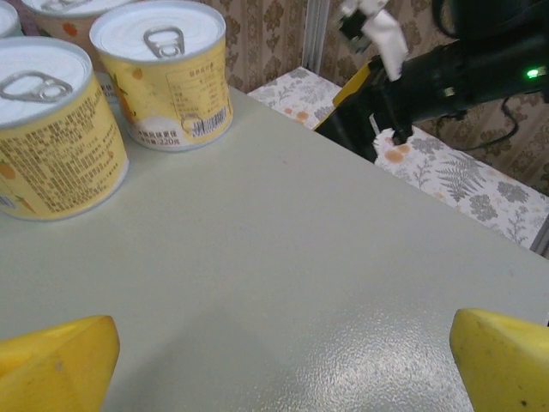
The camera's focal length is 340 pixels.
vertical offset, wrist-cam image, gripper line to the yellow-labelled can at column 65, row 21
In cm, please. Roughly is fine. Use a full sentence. The TCP, moving up or down in the tool frame to center on the yellow-labelled can at column 65, row 21, needs to go 9 cm up.
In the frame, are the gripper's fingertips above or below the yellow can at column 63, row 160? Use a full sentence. In the frame, the gripper's fingertips are below the yellow can at column 63, row 160.
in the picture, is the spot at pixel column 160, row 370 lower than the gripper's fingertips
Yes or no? Yes.
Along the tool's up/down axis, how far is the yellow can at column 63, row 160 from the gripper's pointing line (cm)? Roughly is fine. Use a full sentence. To bring the jaws onto the yellow can at column 63, row 160 vertically in the wrist view, the gripper should travel 2 cm up.
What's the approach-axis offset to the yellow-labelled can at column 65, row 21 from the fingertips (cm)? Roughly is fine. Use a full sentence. Ignoring sideways offset, the yellow-labelled can at column 65, row 21 is ahead of the fingertips along the gripper's axis by 16 cm.
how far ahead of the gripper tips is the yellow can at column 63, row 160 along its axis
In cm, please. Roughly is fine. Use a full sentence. The yellow can at column 63, row 160 lies ahead of the gripper tips, along the gripper axis, by 8 cm.
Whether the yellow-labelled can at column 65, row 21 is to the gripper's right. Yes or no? No.
